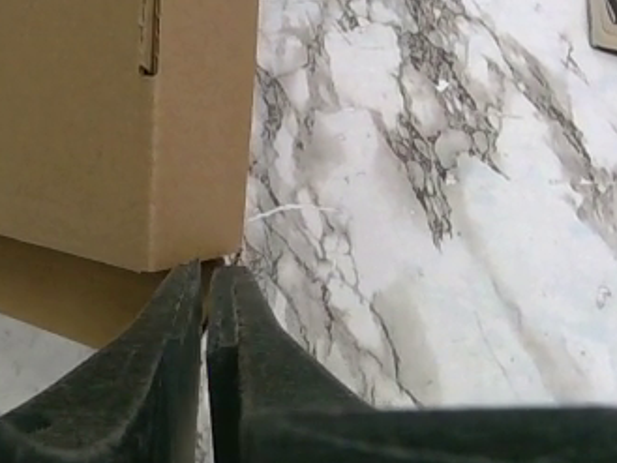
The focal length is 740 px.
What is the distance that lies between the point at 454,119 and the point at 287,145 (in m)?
0.092

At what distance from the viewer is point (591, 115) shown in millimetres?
407

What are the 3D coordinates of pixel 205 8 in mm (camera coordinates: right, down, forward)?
(-22, -47, 151)

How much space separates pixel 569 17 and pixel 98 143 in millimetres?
358

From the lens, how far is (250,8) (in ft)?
0.530

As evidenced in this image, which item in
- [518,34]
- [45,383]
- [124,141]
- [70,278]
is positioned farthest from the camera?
[518,34]

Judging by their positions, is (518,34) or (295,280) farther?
(518,34)

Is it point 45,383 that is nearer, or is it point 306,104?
point 45,383

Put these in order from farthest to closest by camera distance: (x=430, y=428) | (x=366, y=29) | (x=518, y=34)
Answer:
(x=518, y=34) → (x=366, y=29) → (x=430, y=428)

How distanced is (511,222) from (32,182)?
0.251 m

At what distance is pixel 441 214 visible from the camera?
0.351m

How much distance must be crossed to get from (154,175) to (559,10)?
1.172 ft

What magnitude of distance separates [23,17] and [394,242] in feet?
0.688

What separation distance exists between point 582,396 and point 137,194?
9.88 inches

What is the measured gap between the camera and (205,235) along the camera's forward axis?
162 millimetres

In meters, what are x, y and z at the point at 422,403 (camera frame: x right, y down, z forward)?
(0.046, 0.070, 0.310)

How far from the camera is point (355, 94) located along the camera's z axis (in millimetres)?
366

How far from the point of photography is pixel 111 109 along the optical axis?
152mm

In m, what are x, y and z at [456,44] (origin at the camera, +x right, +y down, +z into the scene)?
(0.079, -0.101, 0.400)

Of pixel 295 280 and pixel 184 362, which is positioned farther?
pixel 295 280

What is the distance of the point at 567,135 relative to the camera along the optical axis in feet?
1.296

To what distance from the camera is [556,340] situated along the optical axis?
34.1cm

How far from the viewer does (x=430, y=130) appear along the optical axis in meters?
0.370
